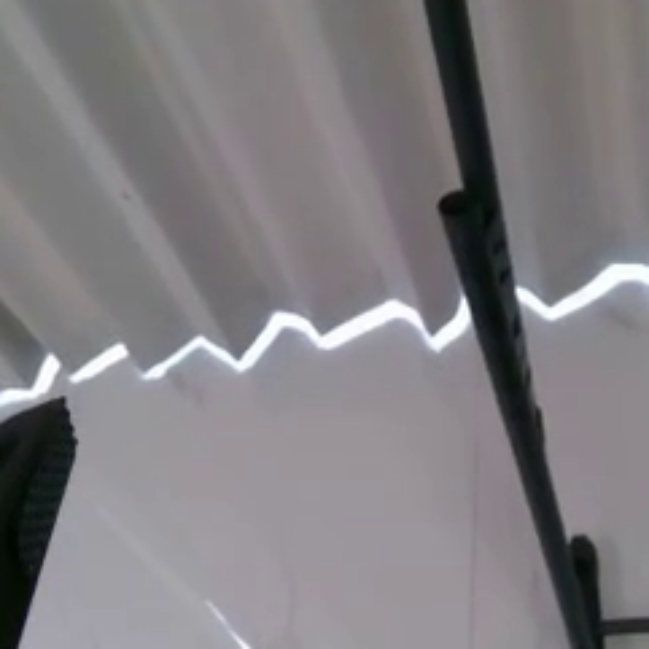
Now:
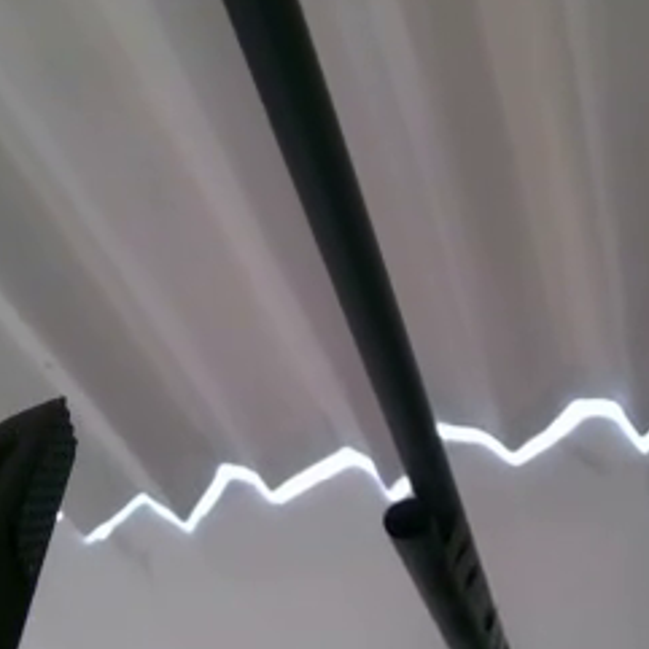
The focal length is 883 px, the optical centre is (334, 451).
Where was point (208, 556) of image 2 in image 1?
[258, 395]
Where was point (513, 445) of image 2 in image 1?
[550, 301]
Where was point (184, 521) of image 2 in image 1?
[238, 361]
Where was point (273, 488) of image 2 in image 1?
[322, 334]
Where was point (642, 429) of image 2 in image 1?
out of view
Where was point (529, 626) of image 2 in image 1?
[552, 461]
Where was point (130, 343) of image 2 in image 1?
[202, 180]
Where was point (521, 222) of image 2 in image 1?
[574, 75]
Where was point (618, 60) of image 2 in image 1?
out of view
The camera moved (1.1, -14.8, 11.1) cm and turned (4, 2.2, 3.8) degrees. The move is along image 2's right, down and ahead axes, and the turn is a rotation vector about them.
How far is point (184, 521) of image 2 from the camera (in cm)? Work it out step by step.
Same point in image 1: (238, 361)
Lens distortion: small
With the camera's turn undone = (238, 361) rotated by (-4, -2.2, -3.8) degrees = (200, 430)
Disparity in y = 430 − 521 = -91 px
Pixels from centre = 430 − 451 = -21 px
Depth = (focal length × move down − pixels from centre × move ahead) / disparity = (883 × (-14.8) − (-21) × 11.1) / (-91) = (-13068.4 − (-233.1)) / (-91) = -12835.3 / (-91) = 141.0 cm
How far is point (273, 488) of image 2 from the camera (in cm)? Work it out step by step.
Same point in image 1: (322, 334)
Lens distortion: small
With the camera's turn undone = (322, 334) rotated by (-4, -2.2, -3.8) degrees = (283, 398)
Disparity in y = 398 − 488 = -90 px
Pixels from centre = 398 − 451 = -53 px
Depth = (focal length × move down − pixels from centre × move ahead) / disparity = (883 × (-14.8) − (-53) × 11.1) / (-90) = (-13068.4 − (-588.3)) / (-90) = -12480.1 / (-90) = 138.7 cm
